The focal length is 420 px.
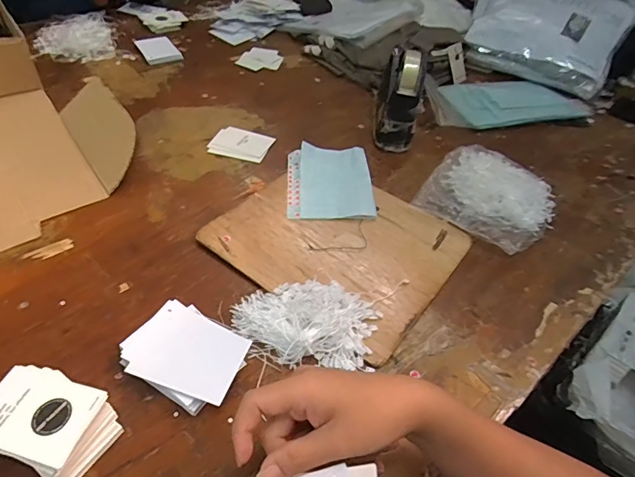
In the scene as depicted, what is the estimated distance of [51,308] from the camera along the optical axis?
1.519 ft

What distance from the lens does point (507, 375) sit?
442 mm

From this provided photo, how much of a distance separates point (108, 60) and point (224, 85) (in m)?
0.254

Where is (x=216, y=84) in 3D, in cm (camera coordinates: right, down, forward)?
(-19.8, -30.1, 82.6)

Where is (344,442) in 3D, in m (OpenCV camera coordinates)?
(0.018, 0.136, 0.281)

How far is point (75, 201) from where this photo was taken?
582 mm

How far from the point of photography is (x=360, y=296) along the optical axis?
489 mm

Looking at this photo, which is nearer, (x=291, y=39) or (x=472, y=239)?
(x=472, y=239)

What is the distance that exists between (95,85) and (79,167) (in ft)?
0.543

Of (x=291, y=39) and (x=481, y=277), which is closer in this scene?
(x=481, y=277)

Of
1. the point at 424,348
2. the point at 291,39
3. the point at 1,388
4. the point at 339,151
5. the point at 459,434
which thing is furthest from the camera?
the point at 291,39

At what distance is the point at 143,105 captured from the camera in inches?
29.50

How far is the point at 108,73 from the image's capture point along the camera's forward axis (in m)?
0.823

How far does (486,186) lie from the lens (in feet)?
2.017

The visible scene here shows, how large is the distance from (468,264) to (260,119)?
16.97 inches

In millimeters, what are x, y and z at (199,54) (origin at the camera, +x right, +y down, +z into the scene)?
(-255, -398, 912)

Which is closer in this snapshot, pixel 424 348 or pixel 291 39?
pixel 424 348

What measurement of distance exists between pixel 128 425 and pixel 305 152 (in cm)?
44.9

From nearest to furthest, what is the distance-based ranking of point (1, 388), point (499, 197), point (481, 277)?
point (1, 388), point (481, 277), point (499, 197)

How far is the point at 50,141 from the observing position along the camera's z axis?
2.150 feet

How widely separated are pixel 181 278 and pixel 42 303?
15.0 cm

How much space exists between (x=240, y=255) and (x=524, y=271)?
0.363 metres

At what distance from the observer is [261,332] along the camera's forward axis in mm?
449
